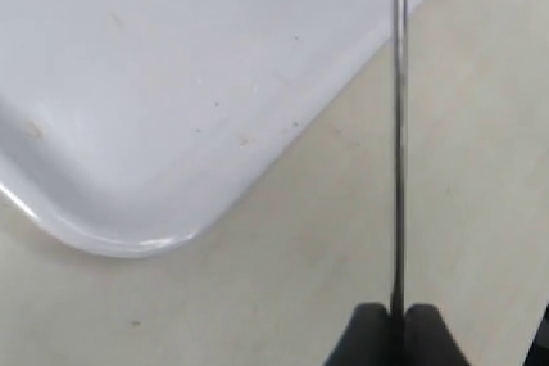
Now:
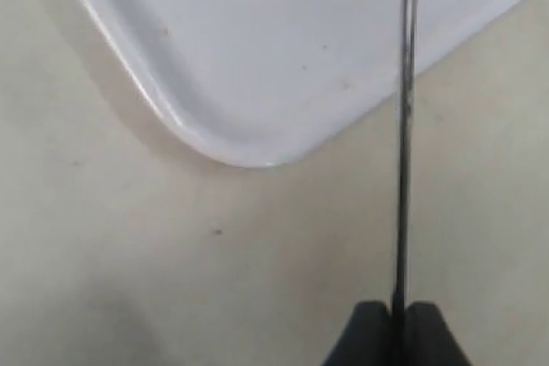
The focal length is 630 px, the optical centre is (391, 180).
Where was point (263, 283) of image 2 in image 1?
[194, 360]
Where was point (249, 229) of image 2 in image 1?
[169, 310]
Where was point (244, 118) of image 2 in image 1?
[142, 201]
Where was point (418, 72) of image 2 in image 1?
[322, 107]
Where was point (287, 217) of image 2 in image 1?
[209, 287]
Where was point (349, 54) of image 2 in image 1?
[246, 105]
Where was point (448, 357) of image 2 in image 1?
on the gripper
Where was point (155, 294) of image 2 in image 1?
out of view
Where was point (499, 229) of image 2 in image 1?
[436, 239]
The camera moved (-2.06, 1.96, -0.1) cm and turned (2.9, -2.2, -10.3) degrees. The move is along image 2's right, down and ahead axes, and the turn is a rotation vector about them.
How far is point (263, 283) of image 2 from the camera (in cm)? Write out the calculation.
Same point in image 1: (194, 360)
Lens distortion: small
Without the rotation = (194, 360) rotated by (-2.9, 2.2, 10.3) degrees = (186, 356)
Parallax in x = 186 - 263 = -77 px
Pixels from centre = 186 - 391 = -205 px
Depth = (focal length · move right - pixels from centre · move ahead) / parallax = (630 · (-2.06) - (-205) · (-0.1)) / (-77) = (-1297.8 - 20.5) / (-77) = -1318.3 / (-77) = 17.1 cm
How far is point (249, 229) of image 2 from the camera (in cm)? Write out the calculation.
Same point in image 1: (169, 310)
Lens distortion: small
Without the rotation = (169, 310) rotated by (-2.9, 2.2, 10.3) degrees = (171, 302)
Parallax in x = 171 - 249 = -78 px
Pixels from centre = 171 - 391 = -220 px
Depth = (focal length · move right - pixels from centre · move ahead) / parallax = (630 · (-2.06) - (-220) · (-0.1)) / (-78) = (-1297.8 - 22) / (-78) = -1319.8 / (-78) = 16.9 cm
